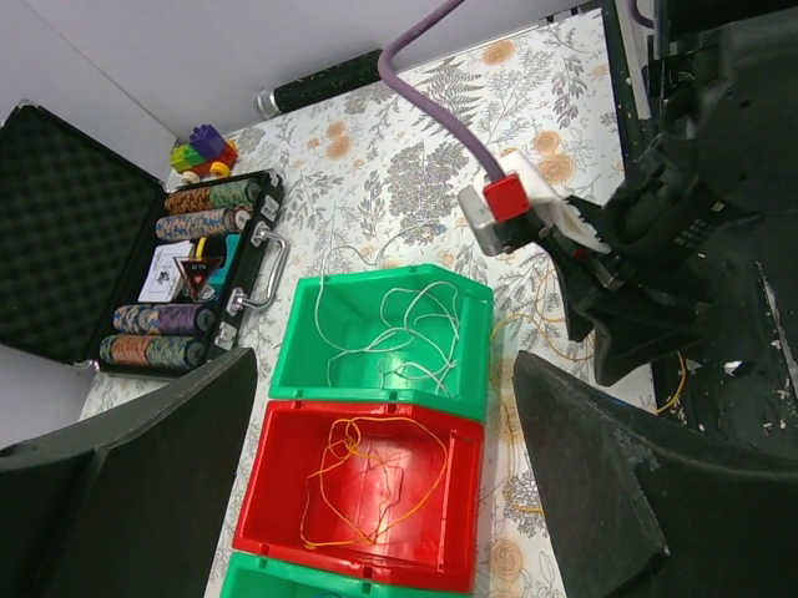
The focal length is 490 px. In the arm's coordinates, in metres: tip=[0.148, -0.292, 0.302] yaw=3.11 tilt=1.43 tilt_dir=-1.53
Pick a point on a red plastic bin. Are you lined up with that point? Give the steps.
Red plastic bin: pixel (428, 553)
Going straight down, the gripper lands at: (546, 498)
Error right in the picture ~ -0.097 m
Error up in the picture ~ -0.035 m
Picture right, in the arm's axes = (cos(yaw), sin(yaw)) = (cos(3.11), sin(3.11)) = (-1.000, 0.032)
Picture up, in the arm's axes = (-sin(yaw), cos(yaw)) = (-0.032, -1.000)
Move = error right * picture right + error up * picture up = -0.097 * (-1.000, 0.032) + (-0.035) * (-0.032, -1.000) = (0.098, 0.032) m
Target = tip + move = (0.148, -0.292) + (0.098, 0.032) = (0.246, -0.260) m
Length of the move = sqrt(0.098**2 + 0.032**2) = 0.103 m
Lined up (within 0.02 m)? 0.103 >= 0.02, so no
